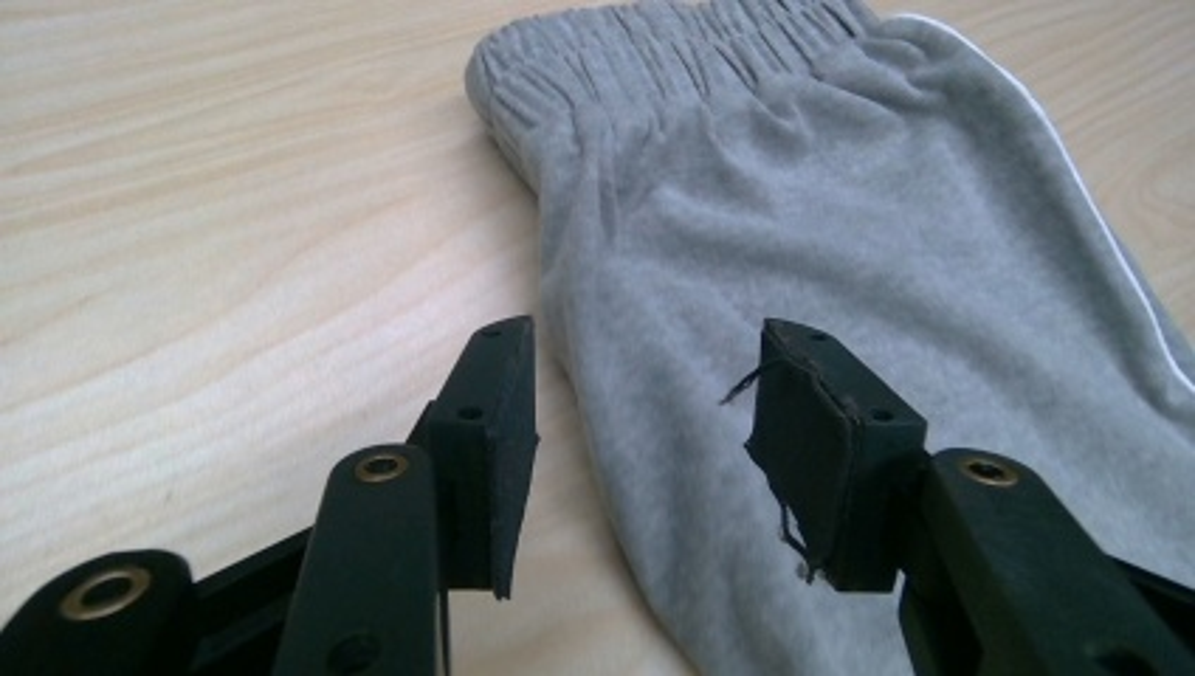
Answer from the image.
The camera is 15 cm above the work surface.
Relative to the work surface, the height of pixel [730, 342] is 2 cm.
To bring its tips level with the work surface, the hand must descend 5 cm.
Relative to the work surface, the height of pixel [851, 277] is 2 cm.
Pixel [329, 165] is 0 cm above the work surface.
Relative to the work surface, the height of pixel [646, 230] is 2 cm.
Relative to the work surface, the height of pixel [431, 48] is 0 cm.
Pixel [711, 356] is 2 cm above the work surface.
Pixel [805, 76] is 4 cm above the work surface.
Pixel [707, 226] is 2 cm above the work surface.
